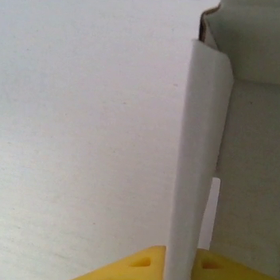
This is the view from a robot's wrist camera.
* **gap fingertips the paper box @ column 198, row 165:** 0.047 meters
